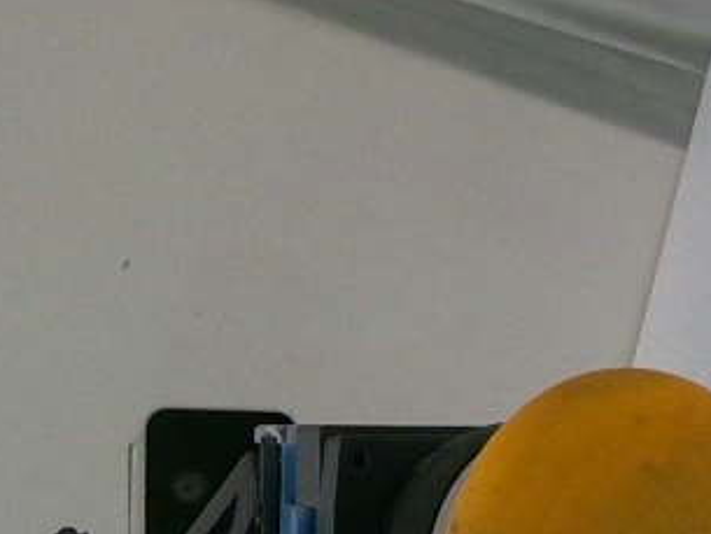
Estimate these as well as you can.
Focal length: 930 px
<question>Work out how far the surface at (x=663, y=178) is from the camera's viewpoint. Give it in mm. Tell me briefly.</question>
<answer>The camera is separated from the surface at (x=663, y=178) by 821 mm.</answer>
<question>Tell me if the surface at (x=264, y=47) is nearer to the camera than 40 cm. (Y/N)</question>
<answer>N.</answer>
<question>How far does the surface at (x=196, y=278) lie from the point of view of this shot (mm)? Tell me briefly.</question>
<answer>From the lens, the surface at (x=196, y=278) is about 790 mm away.</answer>
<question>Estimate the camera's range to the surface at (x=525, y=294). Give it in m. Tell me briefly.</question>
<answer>The camera is separated from the surface at (x=525, y=294) by 0.805 m.</answer>
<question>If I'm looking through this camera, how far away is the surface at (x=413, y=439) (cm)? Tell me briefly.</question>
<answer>The range from the camera to the surface at (x=413, y=439) is 12.9 cm.</answer>
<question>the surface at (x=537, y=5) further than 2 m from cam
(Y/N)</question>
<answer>N.</answer>
